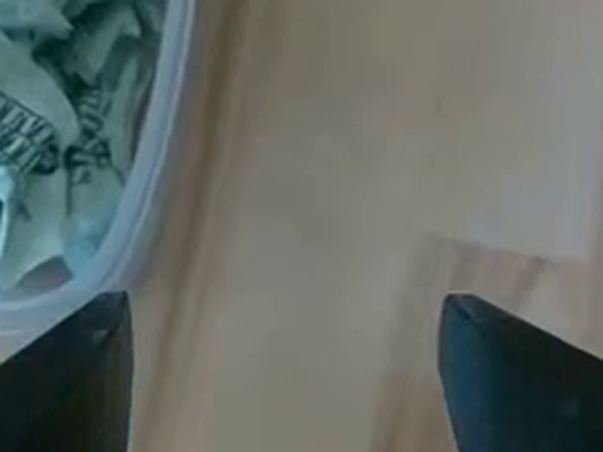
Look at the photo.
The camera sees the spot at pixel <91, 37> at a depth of 18.6 centimetres.
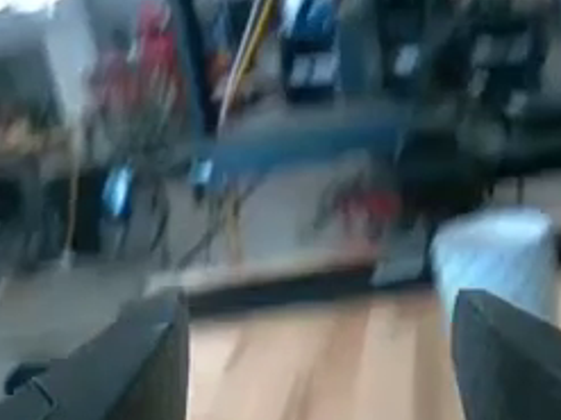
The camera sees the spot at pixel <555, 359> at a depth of 8.2 centimetres.
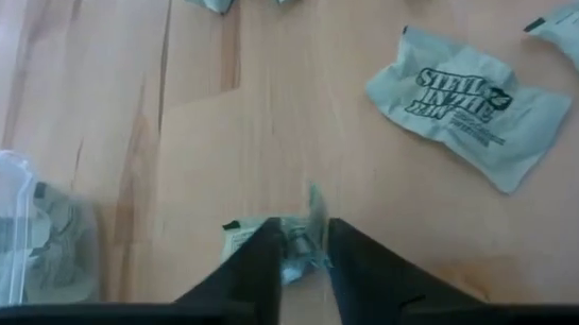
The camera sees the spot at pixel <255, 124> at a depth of 14.3 centimetres.
